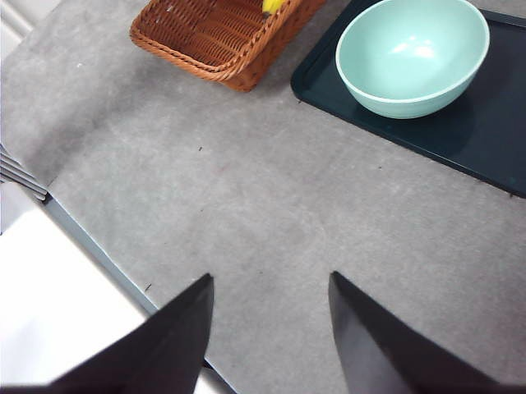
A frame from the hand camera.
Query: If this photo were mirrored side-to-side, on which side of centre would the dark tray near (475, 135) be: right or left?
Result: left
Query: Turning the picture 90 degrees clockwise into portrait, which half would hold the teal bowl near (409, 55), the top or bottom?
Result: bottom
